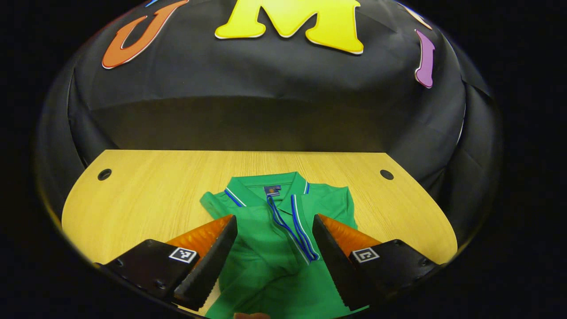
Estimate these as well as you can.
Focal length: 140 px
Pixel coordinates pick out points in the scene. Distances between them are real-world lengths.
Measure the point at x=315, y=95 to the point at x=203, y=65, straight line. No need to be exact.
The straight-line distance between the point at x=315, y=95 and the point at x=203, y=65 is 10 inches.
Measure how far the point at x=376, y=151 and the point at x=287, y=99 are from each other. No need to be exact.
The distance of the point at x=376, y=151 from the point at x=287, y=99 is about 15 inches.
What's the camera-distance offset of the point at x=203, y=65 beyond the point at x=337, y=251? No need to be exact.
Behind the point at x=337, y=251, at a greater camera distance, sits the point at x=203, y=65, by 4 inches.
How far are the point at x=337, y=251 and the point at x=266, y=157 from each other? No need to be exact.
A string stretched from the point at x=337, y=251 to the point at x=266, y=157 would measure 12 inches.
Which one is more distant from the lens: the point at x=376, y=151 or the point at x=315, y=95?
Between the point at x=376, y=151 and the point at x=315, y=95, the greater distance from the camera belongs to the point at x=376, y=151.
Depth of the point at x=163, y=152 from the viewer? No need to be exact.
The point at x=163, y=152 is at a depth of 12 inches.
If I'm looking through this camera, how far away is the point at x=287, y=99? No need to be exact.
Along the camera's viewing axis, the point at x=287, y=99 is 11 inches out.
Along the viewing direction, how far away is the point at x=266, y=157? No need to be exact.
By my estimate, the point at x=266, y=157 is 14 inches from the camera.
